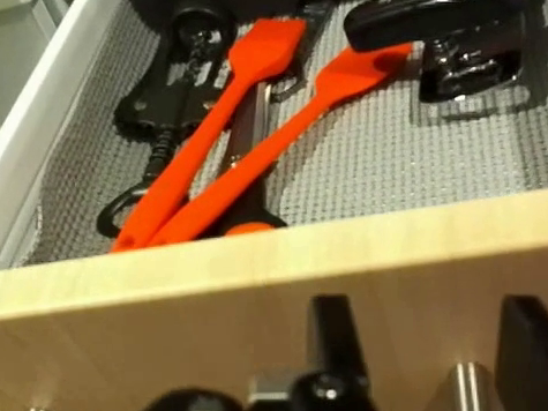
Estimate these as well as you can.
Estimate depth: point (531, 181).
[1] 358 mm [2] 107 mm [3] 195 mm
[1]
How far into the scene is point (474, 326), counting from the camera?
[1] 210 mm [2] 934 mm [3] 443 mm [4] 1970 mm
[1]
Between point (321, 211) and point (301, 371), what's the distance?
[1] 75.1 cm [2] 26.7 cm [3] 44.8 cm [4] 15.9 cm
[4]
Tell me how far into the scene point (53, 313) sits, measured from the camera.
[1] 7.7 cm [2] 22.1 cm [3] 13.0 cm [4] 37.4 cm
[2]
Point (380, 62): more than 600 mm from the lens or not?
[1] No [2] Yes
[1]
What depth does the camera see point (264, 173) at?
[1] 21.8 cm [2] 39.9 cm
[2]
